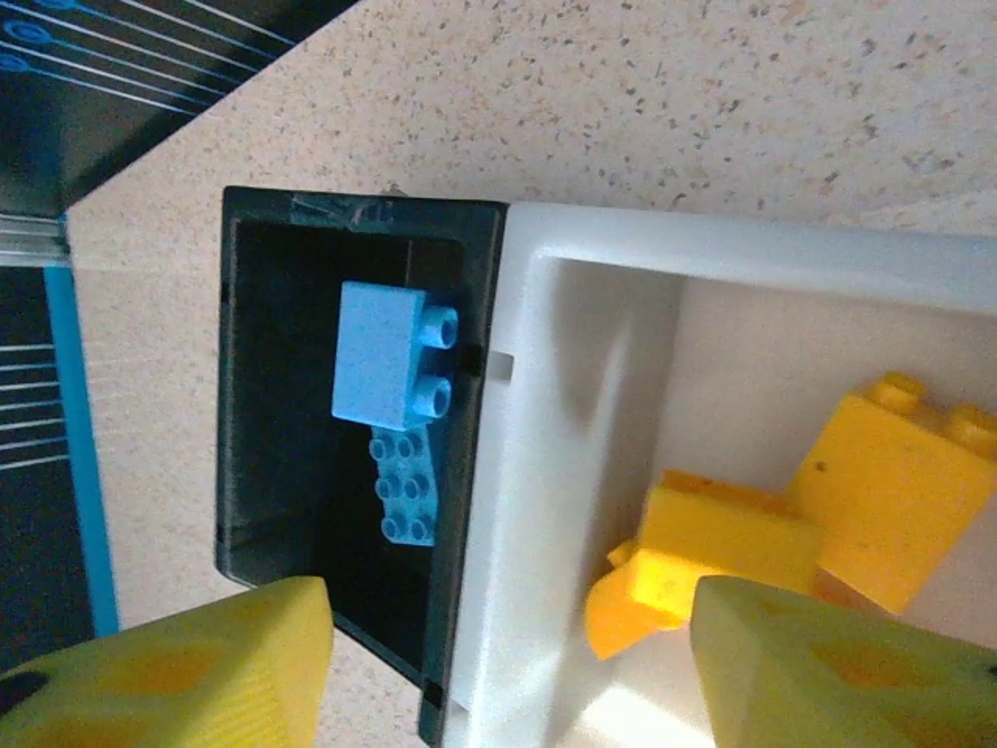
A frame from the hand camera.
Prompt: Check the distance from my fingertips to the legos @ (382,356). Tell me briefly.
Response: The distance from the fingertips to the legos @ (382,356) is 6.5 cm.

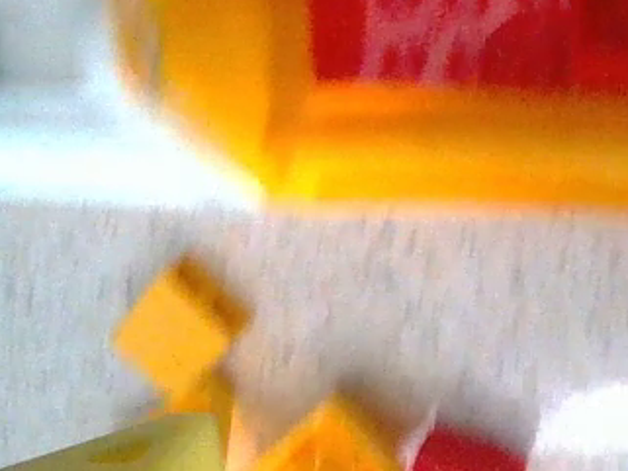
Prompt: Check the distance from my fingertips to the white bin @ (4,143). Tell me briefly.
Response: The distance from the fingertips to the white bin @ (4,143) is 16.1 cm.

